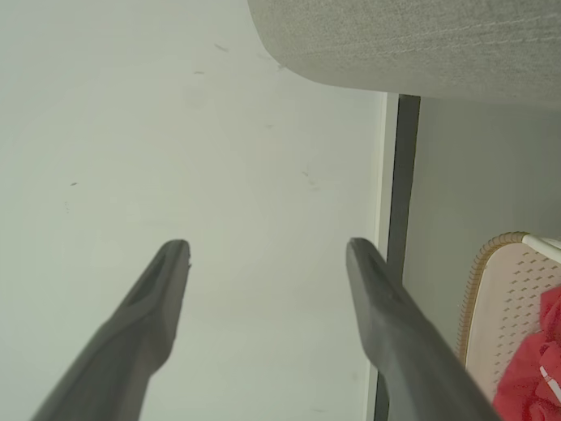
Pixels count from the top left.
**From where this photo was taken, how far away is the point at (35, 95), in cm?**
Around 56.4 centimeters

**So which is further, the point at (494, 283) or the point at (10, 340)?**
The point at (10, 340)

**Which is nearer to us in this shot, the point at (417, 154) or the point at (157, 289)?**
The point at (157, 289)

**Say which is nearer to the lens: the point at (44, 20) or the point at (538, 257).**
The point at (538, 257)

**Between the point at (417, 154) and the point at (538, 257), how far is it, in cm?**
Around 36.4 centimeters

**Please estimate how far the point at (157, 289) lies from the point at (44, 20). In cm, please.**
Around 59.3 centimeters

